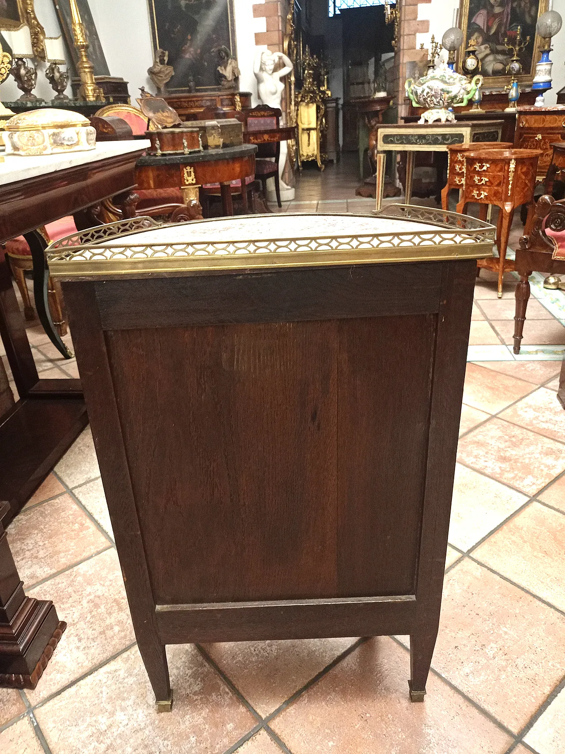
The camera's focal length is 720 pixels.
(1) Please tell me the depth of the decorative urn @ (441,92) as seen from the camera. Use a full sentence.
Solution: The depth of the decorative urn @ (441,92) is 4.53 m.
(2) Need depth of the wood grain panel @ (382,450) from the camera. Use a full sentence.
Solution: From the look of it, the wood grain panel @ (382,450) is 1.30 m from the camera.
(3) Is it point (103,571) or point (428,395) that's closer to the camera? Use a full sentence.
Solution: Of point (103,571) and point (428,395), the camera is closer to point (428,395).
